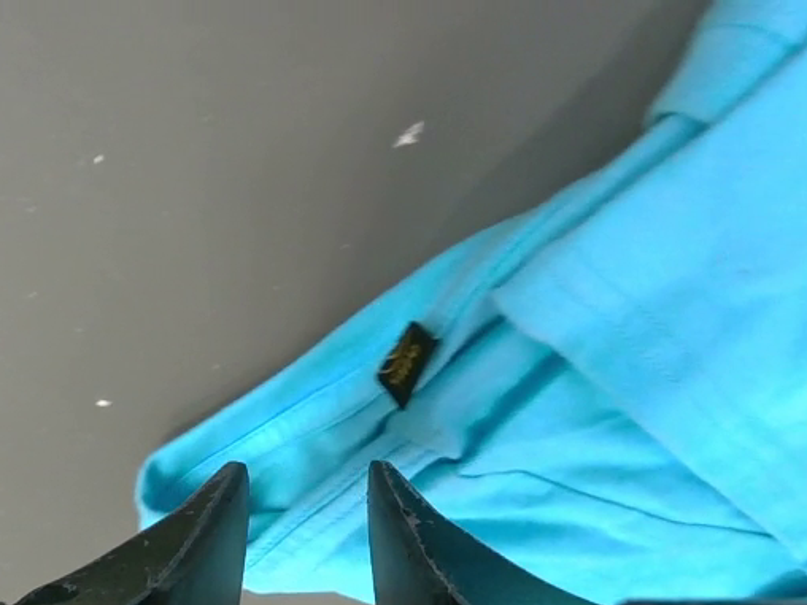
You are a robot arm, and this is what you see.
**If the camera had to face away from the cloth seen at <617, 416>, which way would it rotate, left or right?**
left

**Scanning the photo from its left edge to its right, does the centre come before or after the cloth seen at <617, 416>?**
before

